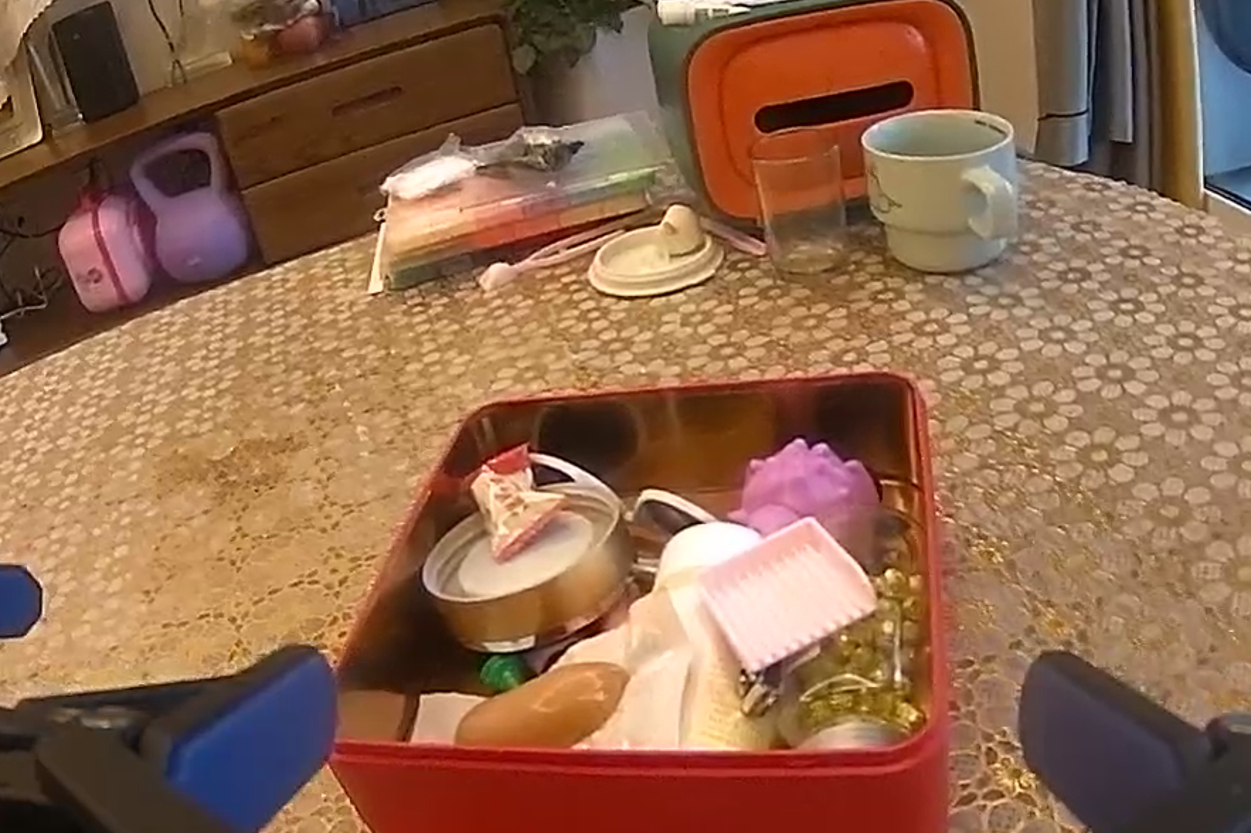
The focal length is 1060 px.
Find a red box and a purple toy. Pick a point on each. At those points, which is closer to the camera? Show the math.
Red box: pixel (522, 815), depth ≈ 28.2 cm
Purple toy: pixel (805, 482), depth ≈ 36.0 cm
Compare the depths: 28.2 < 36.0
Answer: red box
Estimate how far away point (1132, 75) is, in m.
1.445
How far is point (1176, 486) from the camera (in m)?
0.401
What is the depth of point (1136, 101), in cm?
146.9
